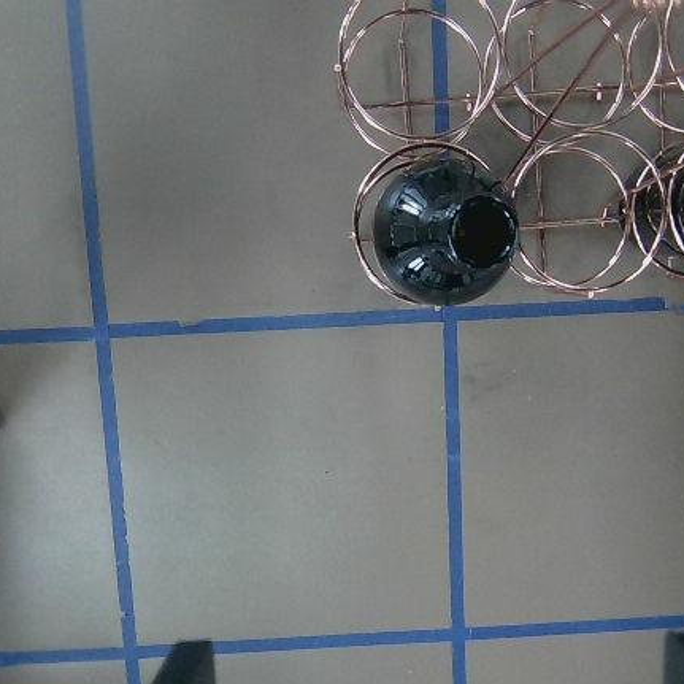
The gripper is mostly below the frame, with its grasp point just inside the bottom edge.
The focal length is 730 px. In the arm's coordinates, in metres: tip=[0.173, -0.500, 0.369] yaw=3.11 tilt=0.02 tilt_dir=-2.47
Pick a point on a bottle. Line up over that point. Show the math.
Bottle: at (445, 222)
Where the gripper would land: (391, 420)
Gap right in the image ≈ 0.015 m
Gap up in the image ≈ 0.108 m
Image right, in the arm's axes = (cos(yaw), sin(yaw)) = (cos(3.11), sin(3.11)) = (-1.000, 0.032)
Image up, in the arm's axes = (-sin(yaw), cos(yaw)) = (-0.032, -1.000)
Move = gap right × image right + gap up × image up = 0.015 × (-1.000, 0.032) + 0.108 × (-0.032, -1.000) = (-0.018, -0.108) m
Target = tip + move = (0.173, -0.500) + (-0.018, -0.108) = (0.155, -0.608) m
Length of the move = √((-0.018)² + (-0.108)²) = 0.109 m
Already lined up (within 0.02 m)? 0.109 ≥ 0.02, so no
